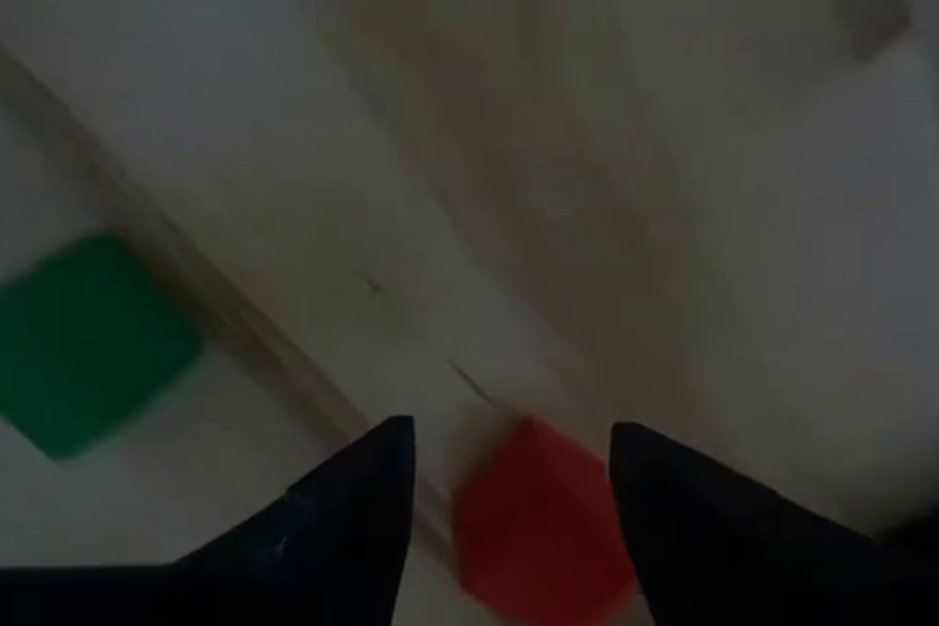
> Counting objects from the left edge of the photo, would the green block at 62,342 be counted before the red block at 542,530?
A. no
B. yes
B
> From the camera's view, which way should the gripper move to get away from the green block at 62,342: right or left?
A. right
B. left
A
